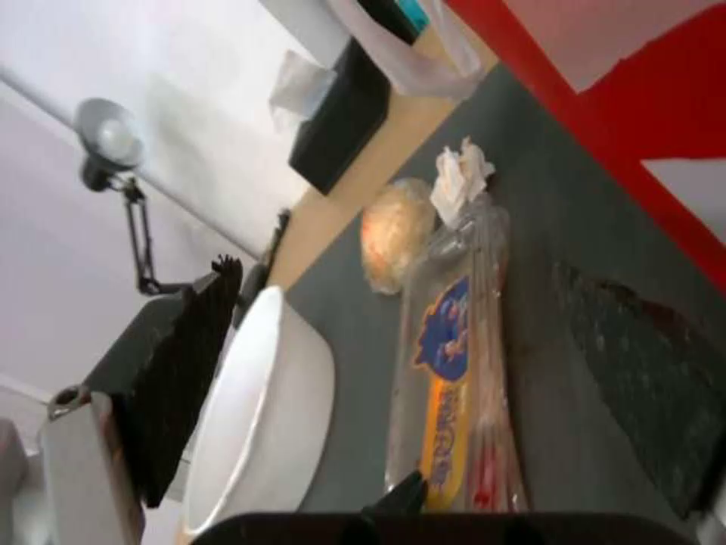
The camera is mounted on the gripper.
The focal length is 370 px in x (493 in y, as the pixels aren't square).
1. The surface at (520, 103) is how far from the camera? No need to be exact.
353 mm
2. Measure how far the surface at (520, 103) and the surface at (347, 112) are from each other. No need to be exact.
363 mm
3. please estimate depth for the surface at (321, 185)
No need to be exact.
763 mm
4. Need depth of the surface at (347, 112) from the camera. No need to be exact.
654 mm
